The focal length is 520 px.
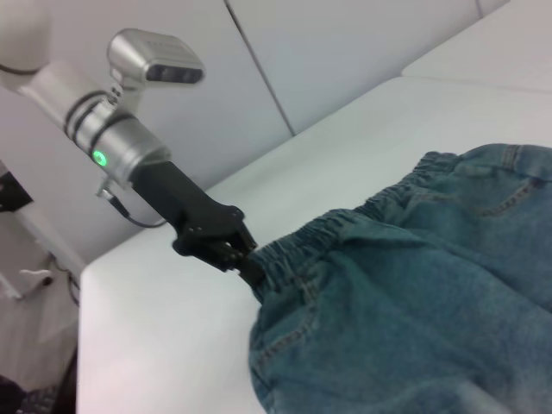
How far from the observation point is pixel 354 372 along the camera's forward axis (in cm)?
36.4

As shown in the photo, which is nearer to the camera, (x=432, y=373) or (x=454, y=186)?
(x=432, y=373)

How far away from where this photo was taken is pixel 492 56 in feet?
2.412

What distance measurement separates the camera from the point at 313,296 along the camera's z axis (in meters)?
0.440

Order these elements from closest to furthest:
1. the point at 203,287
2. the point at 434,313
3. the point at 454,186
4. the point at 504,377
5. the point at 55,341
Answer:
the point at 504,377 < the point at 434,313 < the point at 454,186 < the point at 203,287 < the point at 55,341

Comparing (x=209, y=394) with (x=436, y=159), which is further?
(x=436, y=159)

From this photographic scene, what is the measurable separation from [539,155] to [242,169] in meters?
0.473

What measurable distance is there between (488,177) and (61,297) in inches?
95.52

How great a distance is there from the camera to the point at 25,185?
2.386ft

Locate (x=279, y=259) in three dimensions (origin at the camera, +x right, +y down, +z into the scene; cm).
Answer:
(-0.2, 4.7, 47.9)

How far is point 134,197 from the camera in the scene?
2.605 feet

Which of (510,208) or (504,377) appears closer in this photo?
(504,377)

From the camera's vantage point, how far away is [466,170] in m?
0.483

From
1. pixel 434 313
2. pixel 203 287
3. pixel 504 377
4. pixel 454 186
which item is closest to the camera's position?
pixel 504 377

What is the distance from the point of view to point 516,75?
0.647 m

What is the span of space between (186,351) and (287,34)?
49.8cm

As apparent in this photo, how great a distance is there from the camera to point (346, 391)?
0.351 m

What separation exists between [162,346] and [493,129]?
41.0 cm

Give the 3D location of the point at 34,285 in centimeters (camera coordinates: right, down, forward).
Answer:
(-134.3, 42.1, 286.3)

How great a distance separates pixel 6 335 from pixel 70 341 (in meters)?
0.570

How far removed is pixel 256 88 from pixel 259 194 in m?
0.179

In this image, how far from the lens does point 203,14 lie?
0.727 m

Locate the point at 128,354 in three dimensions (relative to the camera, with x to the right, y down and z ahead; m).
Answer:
(-0.156, 0.148, 0.533)
